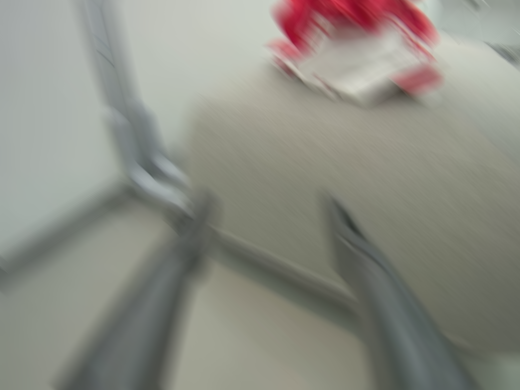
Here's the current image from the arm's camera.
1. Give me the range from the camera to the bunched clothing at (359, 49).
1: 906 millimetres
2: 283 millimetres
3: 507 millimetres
2
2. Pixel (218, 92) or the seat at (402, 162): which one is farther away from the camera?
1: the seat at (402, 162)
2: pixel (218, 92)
2
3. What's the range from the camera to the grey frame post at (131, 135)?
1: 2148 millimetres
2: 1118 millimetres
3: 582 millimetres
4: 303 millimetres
3
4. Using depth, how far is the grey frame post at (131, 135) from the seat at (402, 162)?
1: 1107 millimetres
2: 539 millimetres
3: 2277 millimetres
2
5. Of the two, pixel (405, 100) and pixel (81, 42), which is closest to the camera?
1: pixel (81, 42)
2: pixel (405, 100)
2
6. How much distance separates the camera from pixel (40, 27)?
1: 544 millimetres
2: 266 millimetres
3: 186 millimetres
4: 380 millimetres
4
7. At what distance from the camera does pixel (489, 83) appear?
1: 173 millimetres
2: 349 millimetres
2
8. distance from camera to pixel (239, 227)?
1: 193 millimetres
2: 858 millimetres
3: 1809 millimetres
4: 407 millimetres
4
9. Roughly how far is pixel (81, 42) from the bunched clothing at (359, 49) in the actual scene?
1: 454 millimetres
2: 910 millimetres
1
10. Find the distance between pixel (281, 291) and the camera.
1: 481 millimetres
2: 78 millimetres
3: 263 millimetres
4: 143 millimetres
1
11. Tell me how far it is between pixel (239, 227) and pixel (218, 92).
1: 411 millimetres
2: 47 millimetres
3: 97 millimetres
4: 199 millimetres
4
